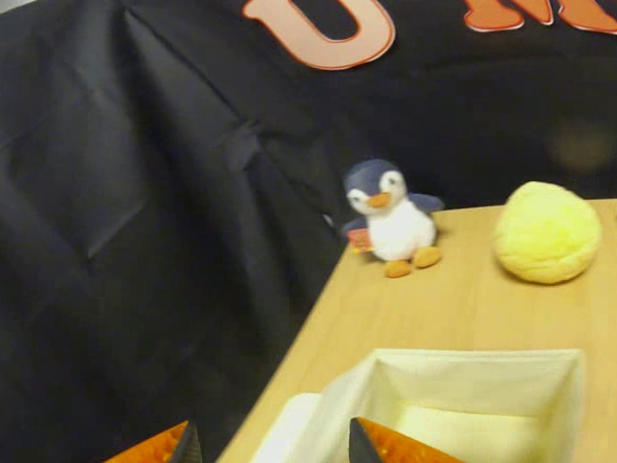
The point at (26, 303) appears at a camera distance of 55.1 centimeters.
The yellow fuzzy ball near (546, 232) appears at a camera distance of 40.3 centimeters.
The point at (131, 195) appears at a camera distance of 77.4 centimeters.
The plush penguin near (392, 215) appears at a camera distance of 60.1 centimeters.
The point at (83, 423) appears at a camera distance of 56.0 centimeters.
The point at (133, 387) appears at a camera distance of 68.2 centimeters.
